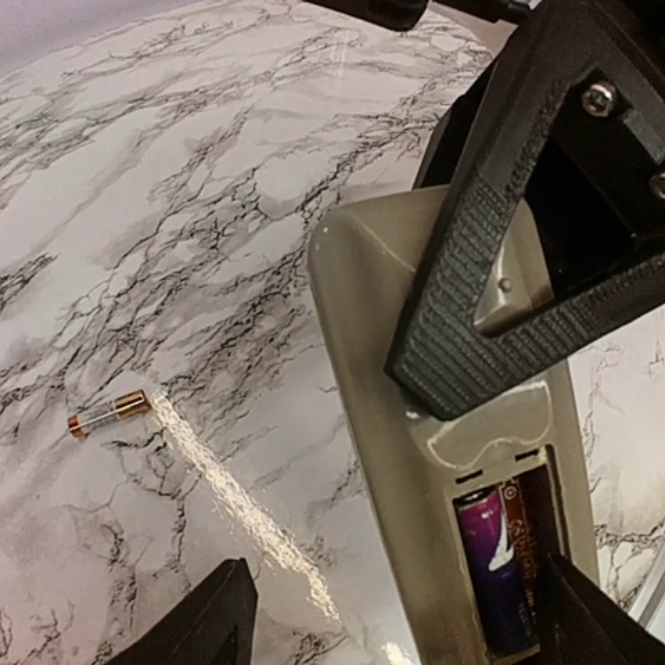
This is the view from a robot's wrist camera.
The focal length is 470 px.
To stop the purple-wrapped cylindrical battery seen at 496,575 from being pushed sideways into the small gold-ended battery seen at 129,405, which side of the purple-wrapped cylindrical battery seen at 496,575 should a stopper go on, right or left, as the camera sees it? -> left
Which way should the purple-wrapped cylindrical battery seen at 496,575 slide to reach the farther side edge of the photo, right or left? -> left
Suppose I mirror this picture across its vertical axis. Would the small gold-ended battery seen at 129,405 then appear on the right or left? -> right
Leaving out the nearer of the purple-wrapped cylindrical battery seen at 496,575 and the small gold-ended battery seen at 129,405 to the camera, is the purple-wrapped cylindrical battery seen at 496,575 the one left? -> no
